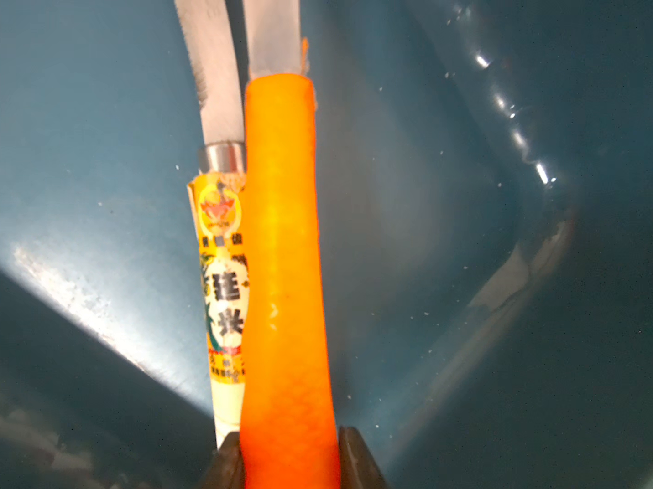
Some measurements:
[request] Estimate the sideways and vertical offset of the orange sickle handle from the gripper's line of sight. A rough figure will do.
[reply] 0 cm to the left, 2 cm up
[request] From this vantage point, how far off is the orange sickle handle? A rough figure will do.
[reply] 8 cm
